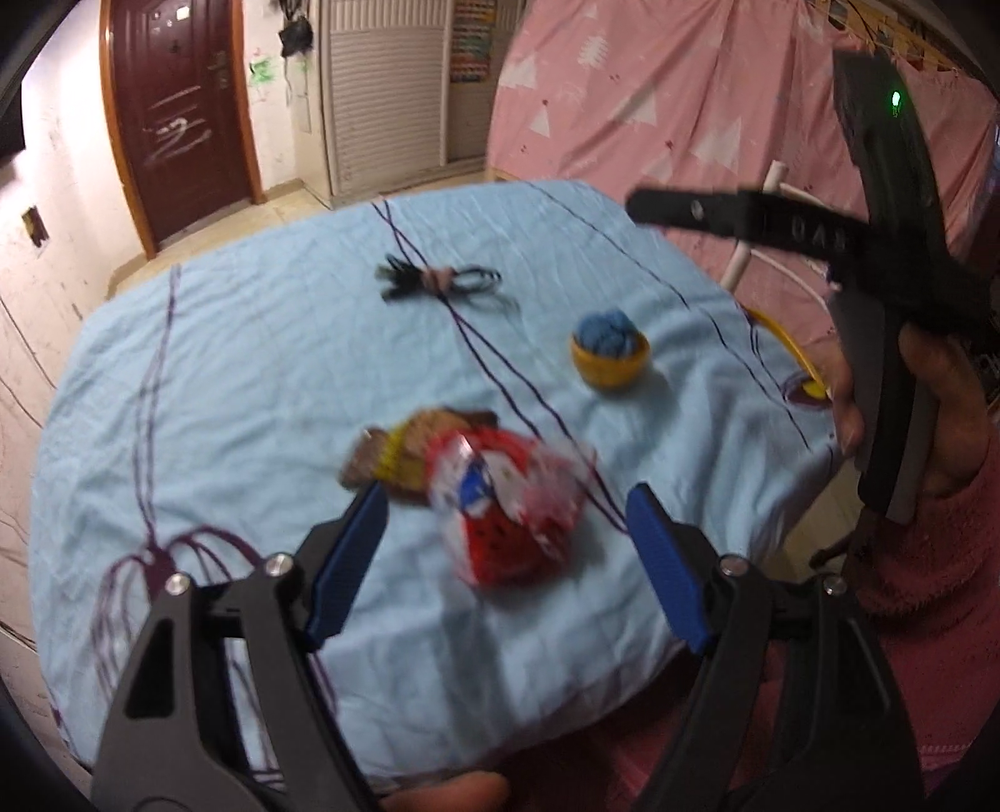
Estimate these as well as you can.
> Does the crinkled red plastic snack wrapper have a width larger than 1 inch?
Yes.
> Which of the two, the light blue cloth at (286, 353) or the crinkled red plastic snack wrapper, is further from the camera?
light blue cloth
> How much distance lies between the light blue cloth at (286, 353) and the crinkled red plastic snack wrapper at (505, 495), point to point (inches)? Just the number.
6.1
